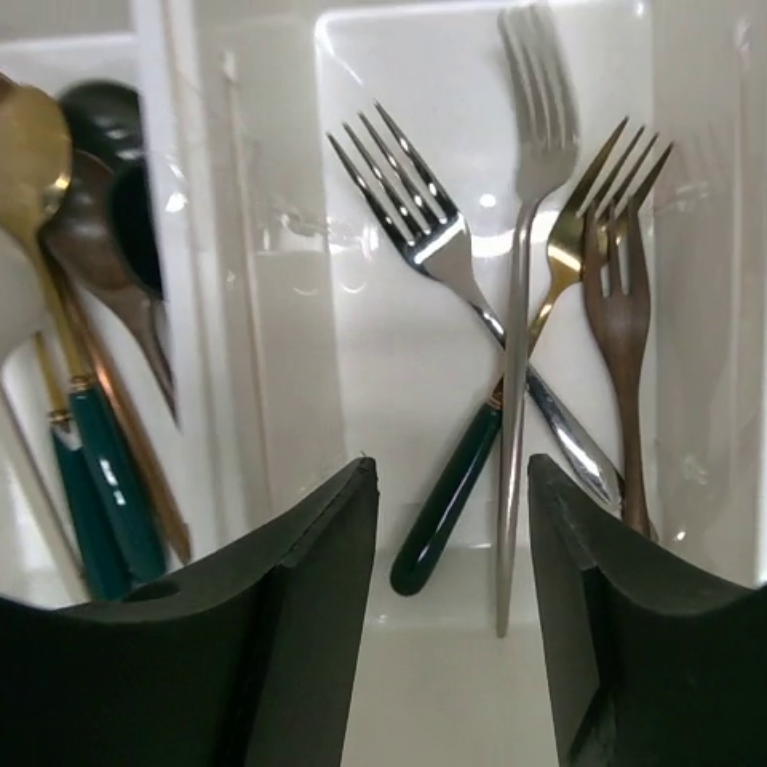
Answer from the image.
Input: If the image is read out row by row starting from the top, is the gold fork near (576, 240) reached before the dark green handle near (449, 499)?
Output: Yes
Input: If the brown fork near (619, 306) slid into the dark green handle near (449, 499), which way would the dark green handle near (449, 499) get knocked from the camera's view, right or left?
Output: Left
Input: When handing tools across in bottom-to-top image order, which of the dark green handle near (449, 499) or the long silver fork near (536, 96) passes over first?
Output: The dark green handle
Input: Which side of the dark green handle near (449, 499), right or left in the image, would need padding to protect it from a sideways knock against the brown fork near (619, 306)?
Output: Right
